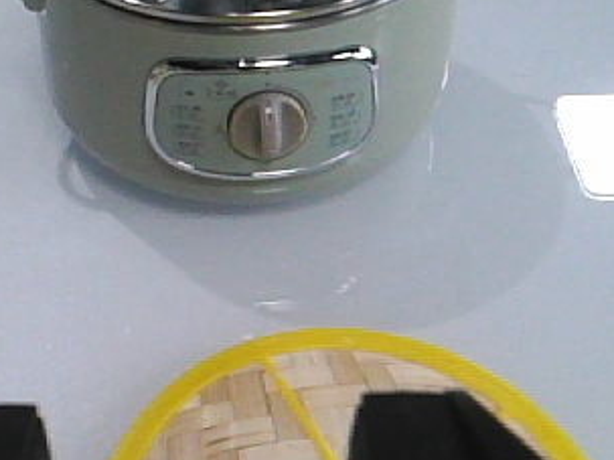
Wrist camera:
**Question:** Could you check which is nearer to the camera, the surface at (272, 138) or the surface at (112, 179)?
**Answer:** surface at (272, 138)

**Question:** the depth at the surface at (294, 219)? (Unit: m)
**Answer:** 0.582

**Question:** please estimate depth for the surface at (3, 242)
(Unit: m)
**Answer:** 0.556

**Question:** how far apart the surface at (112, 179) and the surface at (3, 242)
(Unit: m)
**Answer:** 0.078

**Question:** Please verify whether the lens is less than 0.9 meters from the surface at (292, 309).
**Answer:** yes

